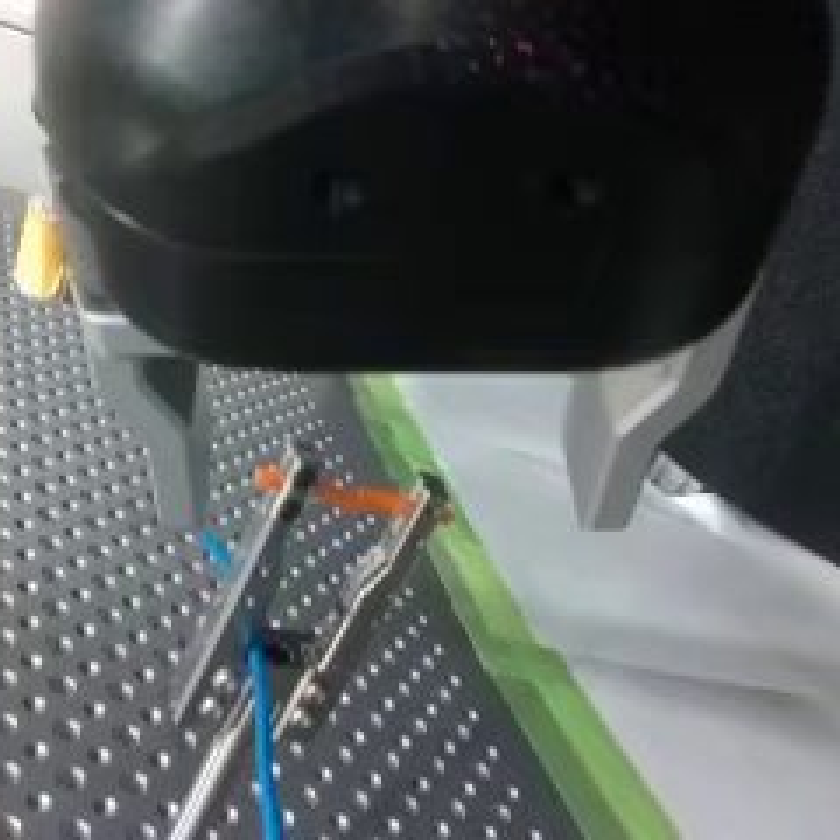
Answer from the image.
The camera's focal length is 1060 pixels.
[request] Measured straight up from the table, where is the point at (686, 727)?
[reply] 0.0 centimetres
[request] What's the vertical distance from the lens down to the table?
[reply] 24.6 centimetres
